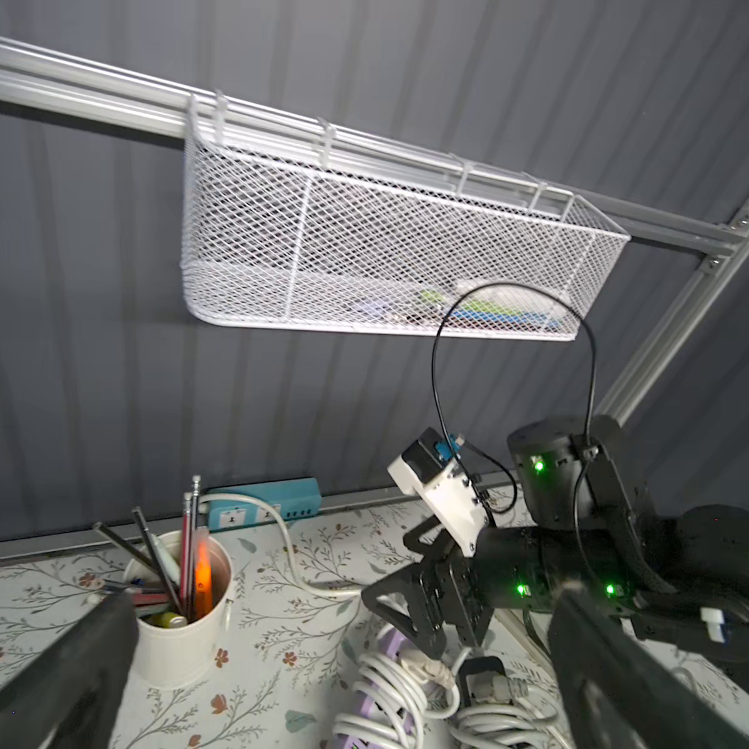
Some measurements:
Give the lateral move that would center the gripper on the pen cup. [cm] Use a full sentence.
Measured sideways from the fingers, the position of the pen cup is 15.2 centimetres to the left.
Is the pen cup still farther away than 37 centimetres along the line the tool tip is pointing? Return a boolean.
False
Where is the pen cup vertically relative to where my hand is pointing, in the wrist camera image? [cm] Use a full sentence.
In the gripper frame, the vertical correction needed to align with the pen cup is 29.7 centimetres down.
